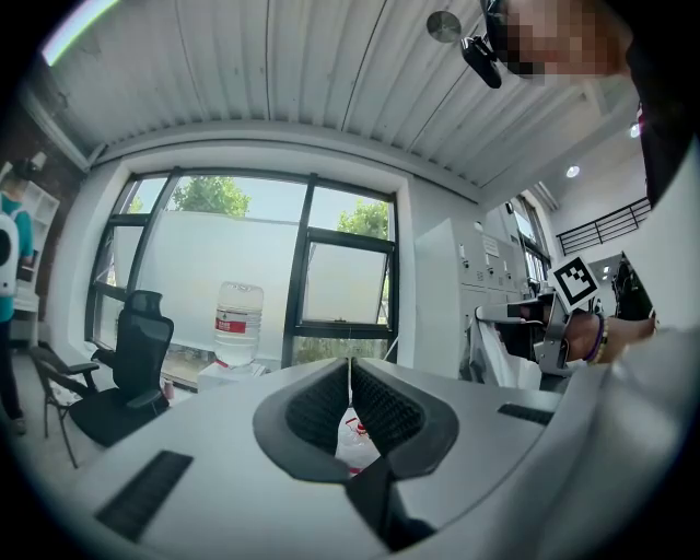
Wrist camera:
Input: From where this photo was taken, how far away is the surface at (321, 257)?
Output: roughly 1665 millimetres
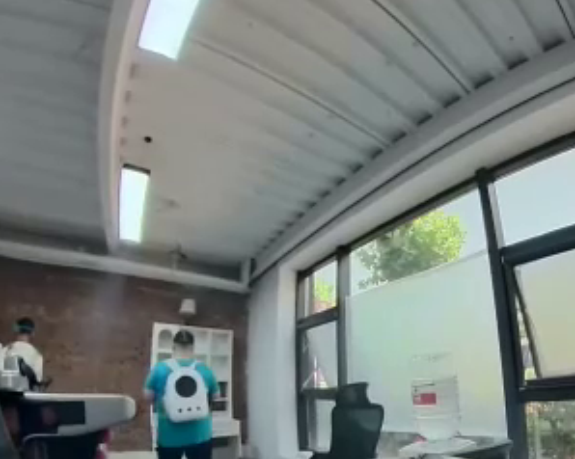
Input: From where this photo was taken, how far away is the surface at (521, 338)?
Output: roughly 1304 millimetres
